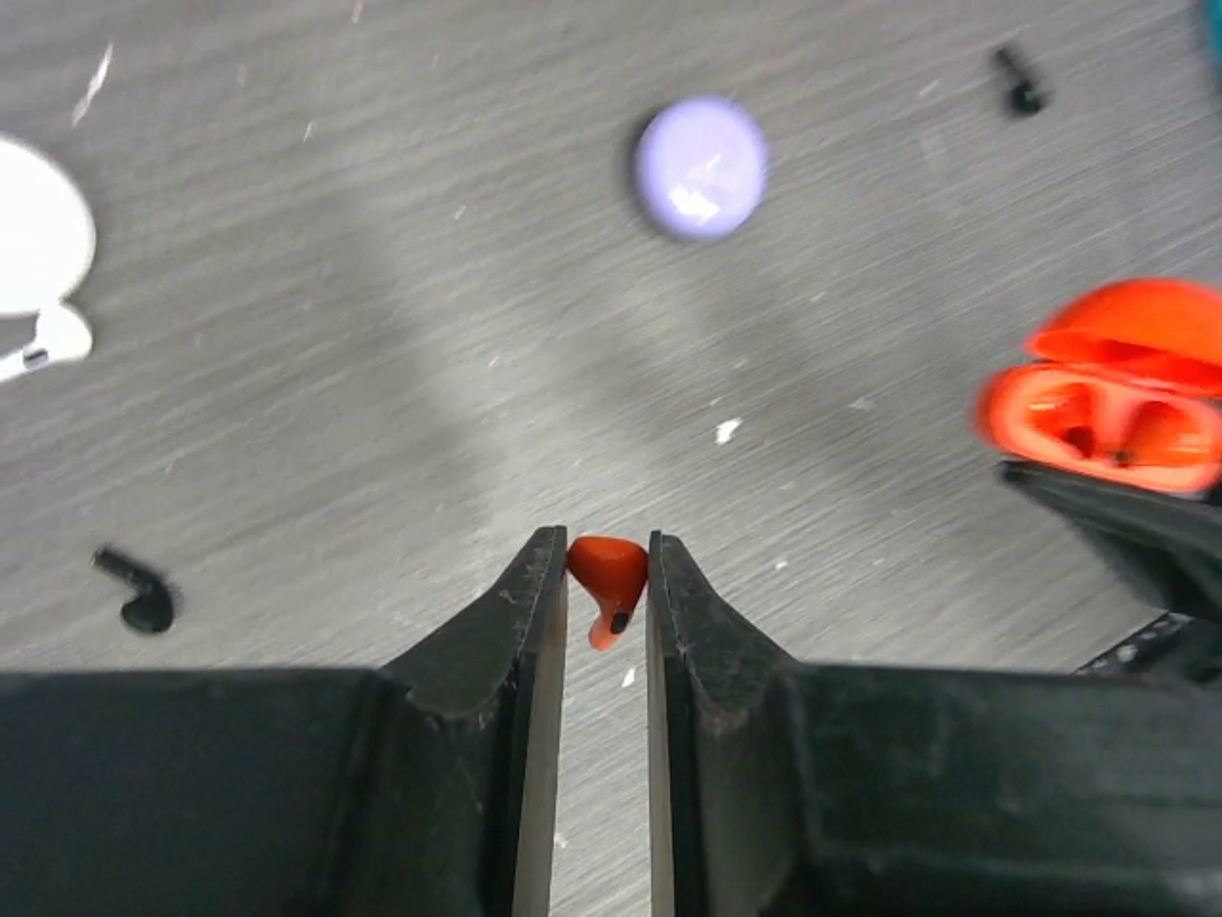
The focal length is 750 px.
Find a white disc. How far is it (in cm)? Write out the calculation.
Position in the image: (48, 237)
Edge pixels: (47, 159), (47, 306)
Span in the image = 306 - 159 = 147 px
Physical span ~ 4.1 cm
Distance from the camera = focal length * physical span / span in the image = 750 * 4.1 / 147 = 20.9 cm
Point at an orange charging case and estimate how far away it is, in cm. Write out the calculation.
Position in the image: (1114, 405)
Edge pixels: (1098, 291), (1098, 476)
Span in the image = 476 - 291 = 185 px
Physical span ~ 3.9 cm
Distance from the camera = focal length * physical span / span in the image = 750 * 3.9 / 185 = 15.8 cm
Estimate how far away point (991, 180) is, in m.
0.330
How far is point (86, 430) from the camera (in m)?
0.234
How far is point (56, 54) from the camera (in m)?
0.222
